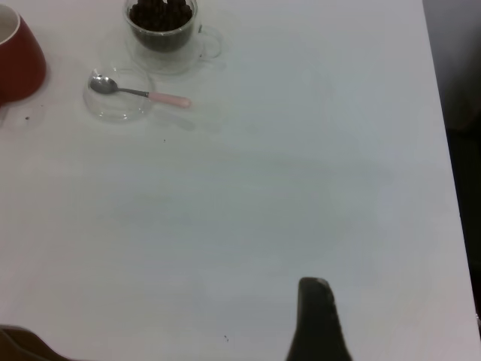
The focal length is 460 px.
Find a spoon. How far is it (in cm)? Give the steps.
Location: (102, 84)
Edges: (89, 81), (189, 106)
Size in the image = √((189 - 89)² + (106 - 81)²) = 103 px
Physical size ≈ 12.9 cm
Distance = focal length · physical size / size in the image = 460 · 12.9 / 103 = 57.6 cm
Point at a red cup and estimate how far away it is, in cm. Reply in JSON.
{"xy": [22, 59], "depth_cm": 52.4}
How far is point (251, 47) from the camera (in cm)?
62.6
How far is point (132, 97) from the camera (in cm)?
57.5
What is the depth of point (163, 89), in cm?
58.3
